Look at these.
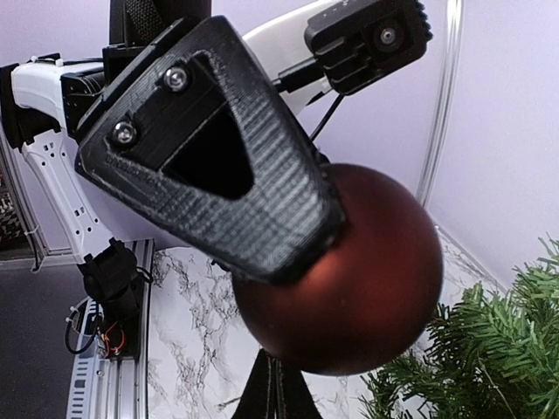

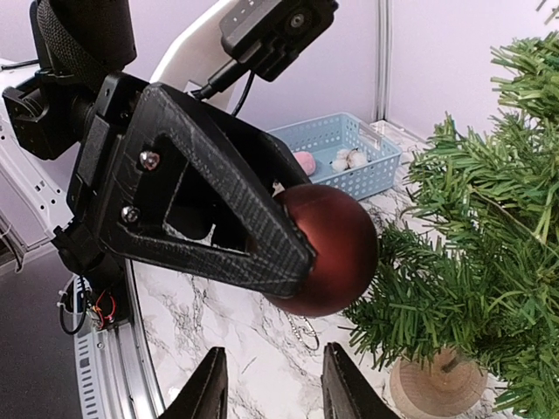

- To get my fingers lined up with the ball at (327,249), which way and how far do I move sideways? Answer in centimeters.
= 1.5 right
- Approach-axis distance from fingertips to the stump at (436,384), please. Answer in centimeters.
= 7.6
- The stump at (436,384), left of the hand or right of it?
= right
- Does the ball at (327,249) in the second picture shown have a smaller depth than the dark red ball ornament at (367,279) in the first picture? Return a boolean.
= false
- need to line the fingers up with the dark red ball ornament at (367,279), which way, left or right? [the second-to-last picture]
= right
